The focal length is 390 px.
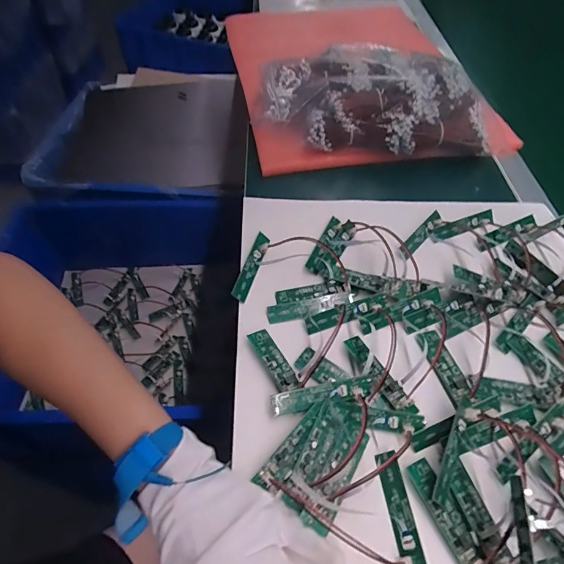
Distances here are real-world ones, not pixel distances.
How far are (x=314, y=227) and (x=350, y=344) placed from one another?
0.640 feet

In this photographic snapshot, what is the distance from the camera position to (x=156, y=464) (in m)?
0.27

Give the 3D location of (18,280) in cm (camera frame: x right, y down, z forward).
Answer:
(-19.2, -0.1, 28.8)

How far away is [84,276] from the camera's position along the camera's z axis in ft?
2.77

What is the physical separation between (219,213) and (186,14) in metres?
1.31

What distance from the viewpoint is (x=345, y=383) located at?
32.7cm

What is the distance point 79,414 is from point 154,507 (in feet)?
0.28

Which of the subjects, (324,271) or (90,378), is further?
(324,271)

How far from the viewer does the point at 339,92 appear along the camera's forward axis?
52.6 cm

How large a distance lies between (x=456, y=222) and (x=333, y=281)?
0.18 metres

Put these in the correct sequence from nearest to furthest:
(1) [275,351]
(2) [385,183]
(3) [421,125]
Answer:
(1) [275,351] < (3) [421,125] < (2) [385,183]

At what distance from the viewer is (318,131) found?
0.52m

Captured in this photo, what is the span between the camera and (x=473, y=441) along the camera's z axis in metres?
0.32

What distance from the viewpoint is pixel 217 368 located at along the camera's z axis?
28.70 inches

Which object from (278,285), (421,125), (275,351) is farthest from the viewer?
(421,125)

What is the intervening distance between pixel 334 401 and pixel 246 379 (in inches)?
3.16

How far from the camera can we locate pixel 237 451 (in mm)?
308

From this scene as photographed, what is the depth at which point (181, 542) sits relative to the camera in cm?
25.4

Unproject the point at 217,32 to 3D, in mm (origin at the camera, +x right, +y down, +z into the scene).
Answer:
(-250, -966, 1527)

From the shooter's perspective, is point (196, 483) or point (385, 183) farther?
point (385, 183)

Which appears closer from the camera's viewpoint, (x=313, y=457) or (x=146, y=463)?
(x=146, y=463)

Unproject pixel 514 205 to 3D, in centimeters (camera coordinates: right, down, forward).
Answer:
(29.1, -9.6, 49.3)

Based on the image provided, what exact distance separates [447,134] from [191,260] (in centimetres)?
59.6
